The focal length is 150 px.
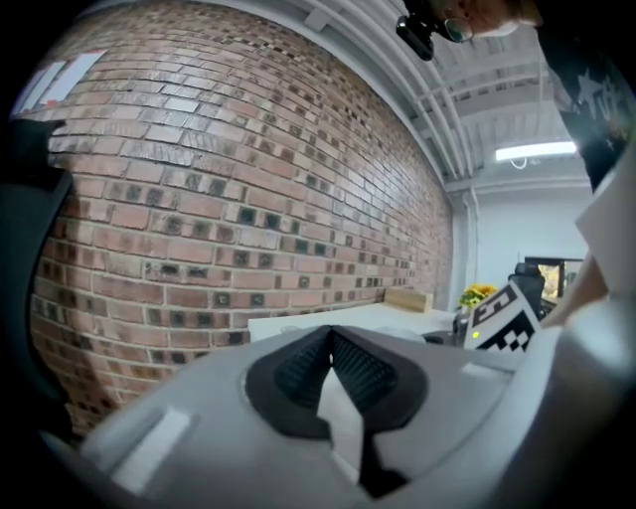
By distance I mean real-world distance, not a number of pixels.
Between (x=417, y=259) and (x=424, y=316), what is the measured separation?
678 millimetres

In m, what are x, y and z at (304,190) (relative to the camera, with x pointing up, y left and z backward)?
(0.203, 0.061, -0.482)

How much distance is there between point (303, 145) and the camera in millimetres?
473

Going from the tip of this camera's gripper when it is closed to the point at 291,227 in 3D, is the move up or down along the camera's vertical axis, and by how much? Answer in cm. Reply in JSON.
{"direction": "up", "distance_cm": 12.7}

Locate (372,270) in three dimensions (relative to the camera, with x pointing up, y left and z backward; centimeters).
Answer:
(-9.8, -23.9, -70.3)

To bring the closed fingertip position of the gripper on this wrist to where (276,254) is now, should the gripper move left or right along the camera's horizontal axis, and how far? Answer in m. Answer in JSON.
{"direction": "left", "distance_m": 0.144}

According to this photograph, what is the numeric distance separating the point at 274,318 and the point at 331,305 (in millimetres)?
232

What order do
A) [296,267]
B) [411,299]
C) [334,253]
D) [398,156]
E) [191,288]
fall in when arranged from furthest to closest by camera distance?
[398,156] → [411,299] → [334,253] → [296,267] → [191,288]

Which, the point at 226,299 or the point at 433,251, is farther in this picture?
the point at 433,251

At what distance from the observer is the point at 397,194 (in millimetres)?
871

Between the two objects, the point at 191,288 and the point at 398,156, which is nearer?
the point at 191,288

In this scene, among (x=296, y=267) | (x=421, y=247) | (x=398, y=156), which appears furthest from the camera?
(x=421, y=247)

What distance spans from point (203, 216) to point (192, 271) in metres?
0.14

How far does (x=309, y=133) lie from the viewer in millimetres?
485

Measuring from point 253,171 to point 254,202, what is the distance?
0.09 meters

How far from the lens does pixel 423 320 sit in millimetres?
476

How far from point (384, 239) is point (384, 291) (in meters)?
0.29

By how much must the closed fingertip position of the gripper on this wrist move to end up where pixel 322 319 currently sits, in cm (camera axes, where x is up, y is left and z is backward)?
(-16.8, 0.9, -34.7)

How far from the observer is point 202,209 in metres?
0.31

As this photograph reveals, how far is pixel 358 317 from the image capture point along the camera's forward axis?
506mm

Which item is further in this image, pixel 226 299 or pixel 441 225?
pixel 441 225

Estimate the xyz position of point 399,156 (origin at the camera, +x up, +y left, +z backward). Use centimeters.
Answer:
(69.2, -56.6, -92.7)

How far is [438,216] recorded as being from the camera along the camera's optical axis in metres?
1.54

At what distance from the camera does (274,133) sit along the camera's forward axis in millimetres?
408

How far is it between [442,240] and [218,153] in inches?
89.94

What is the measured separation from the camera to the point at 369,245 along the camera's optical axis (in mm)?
687

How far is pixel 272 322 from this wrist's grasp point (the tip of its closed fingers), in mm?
337
